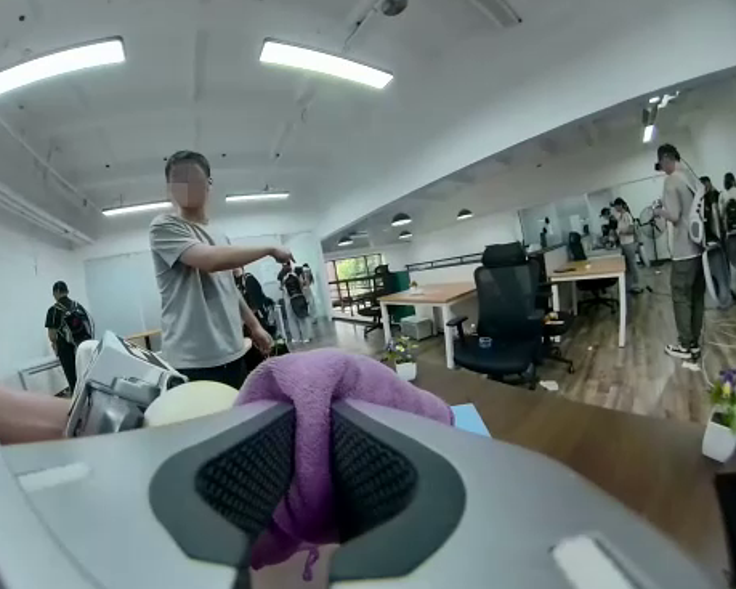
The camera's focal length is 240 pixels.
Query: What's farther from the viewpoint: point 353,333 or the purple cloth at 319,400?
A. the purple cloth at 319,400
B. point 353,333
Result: B. point 353,333
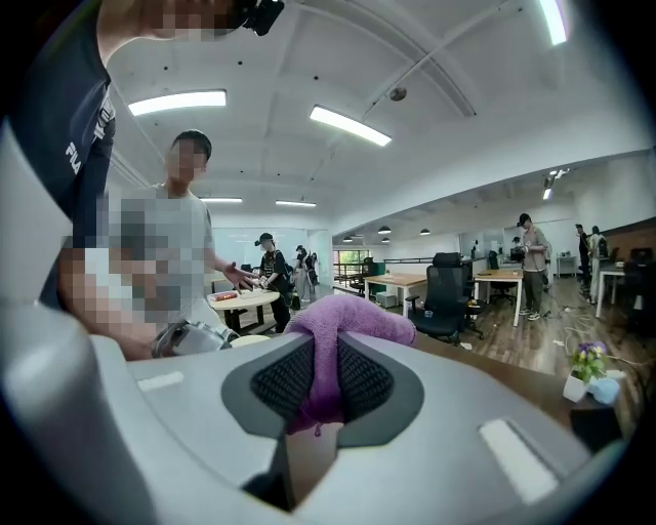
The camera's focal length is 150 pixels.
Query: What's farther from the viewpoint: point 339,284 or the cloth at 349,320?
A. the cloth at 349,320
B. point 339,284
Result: B. point 339,284
